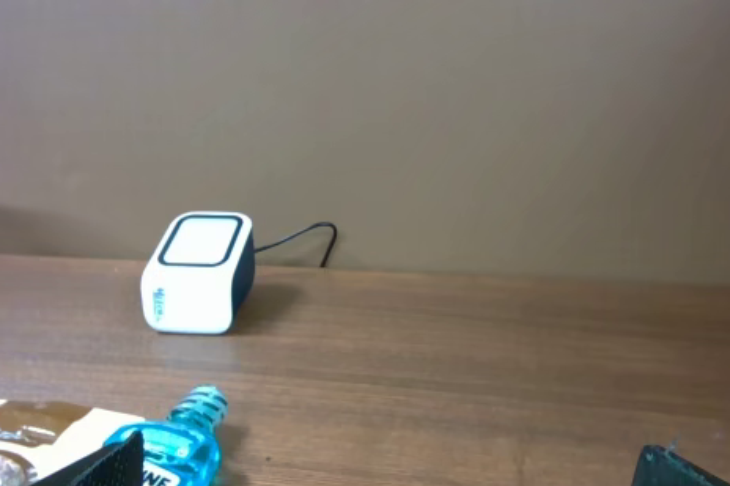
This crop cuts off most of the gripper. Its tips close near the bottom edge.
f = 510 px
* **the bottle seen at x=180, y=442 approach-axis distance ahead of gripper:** 16.6 centimetres.
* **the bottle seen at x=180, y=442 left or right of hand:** Left.
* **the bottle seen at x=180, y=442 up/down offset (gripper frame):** Down: 14.5 centimetres.
